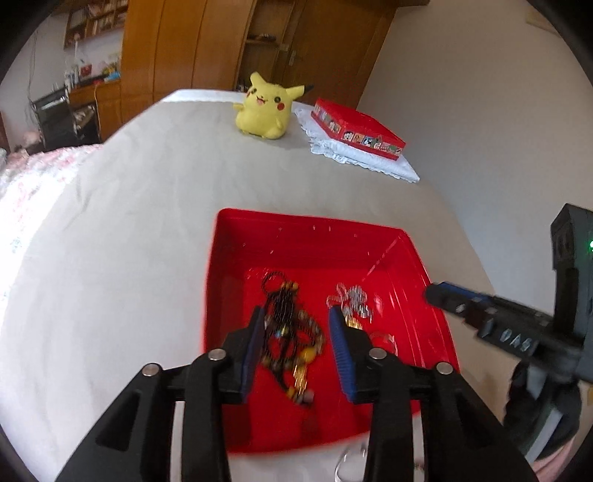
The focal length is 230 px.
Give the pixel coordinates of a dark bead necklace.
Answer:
[285,326]

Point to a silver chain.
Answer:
[352, 297]

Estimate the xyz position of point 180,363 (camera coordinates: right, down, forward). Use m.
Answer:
(-0.114, 0.107, 0.182)

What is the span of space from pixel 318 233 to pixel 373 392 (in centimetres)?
22.9

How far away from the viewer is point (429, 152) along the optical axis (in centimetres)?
122.0

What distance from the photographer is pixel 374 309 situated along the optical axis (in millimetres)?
282

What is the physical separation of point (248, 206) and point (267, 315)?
17.9cm

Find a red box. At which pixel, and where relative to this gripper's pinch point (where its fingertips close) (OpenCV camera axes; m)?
(358, 130), offset (0.162, -0.360, 0.396)

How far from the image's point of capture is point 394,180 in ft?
1.855

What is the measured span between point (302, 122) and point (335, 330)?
688 millimetres

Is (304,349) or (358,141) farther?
(358,141)

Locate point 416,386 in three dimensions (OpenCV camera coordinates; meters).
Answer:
(0.042, 0.047, 0.062)

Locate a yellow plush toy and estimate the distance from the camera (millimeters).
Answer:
(264, 109), 428 millimeters

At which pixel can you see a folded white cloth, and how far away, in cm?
[371, 163], 55.0 cm

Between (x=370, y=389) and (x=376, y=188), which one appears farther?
(x=376, y=188)

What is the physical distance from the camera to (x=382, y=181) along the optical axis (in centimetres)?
53.4

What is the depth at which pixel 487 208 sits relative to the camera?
2.723 ft

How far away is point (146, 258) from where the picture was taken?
23.8cm

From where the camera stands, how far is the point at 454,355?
0.188 metres

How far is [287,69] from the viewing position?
179.9 centimetres

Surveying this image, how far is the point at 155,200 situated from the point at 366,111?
2.411m

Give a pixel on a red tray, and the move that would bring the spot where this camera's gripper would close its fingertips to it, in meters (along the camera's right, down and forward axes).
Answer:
(297, 237), offset (0.000, -0.054, 0.151)

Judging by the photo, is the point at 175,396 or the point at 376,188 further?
the point at 376,188
